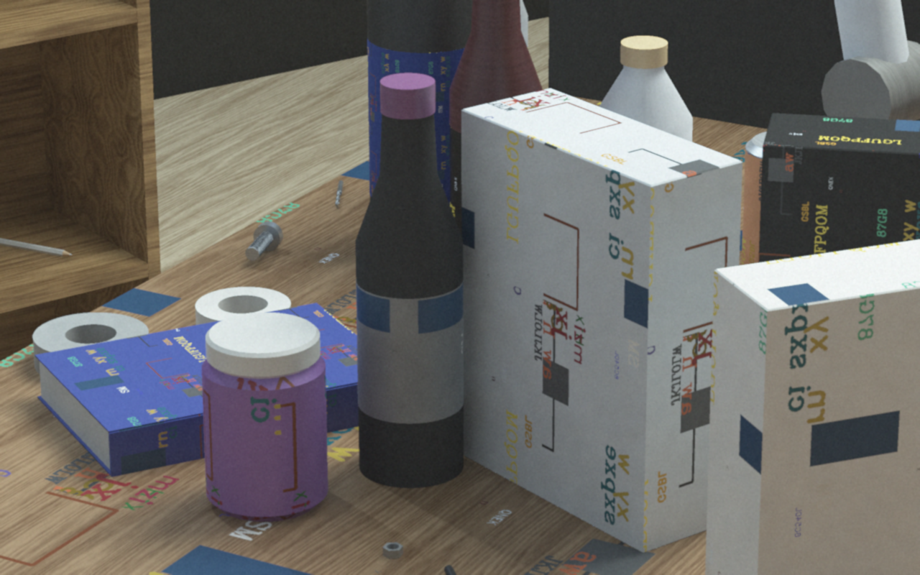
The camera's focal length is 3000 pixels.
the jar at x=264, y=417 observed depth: 1.63m.
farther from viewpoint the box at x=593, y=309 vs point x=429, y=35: Point x=429, y=35.
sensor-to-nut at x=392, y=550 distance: 1.61m.
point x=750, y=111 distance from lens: 2.40m.
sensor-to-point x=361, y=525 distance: 1.65m.
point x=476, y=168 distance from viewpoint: 1.66m.
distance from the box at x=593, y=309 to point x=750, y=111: 0.83m.
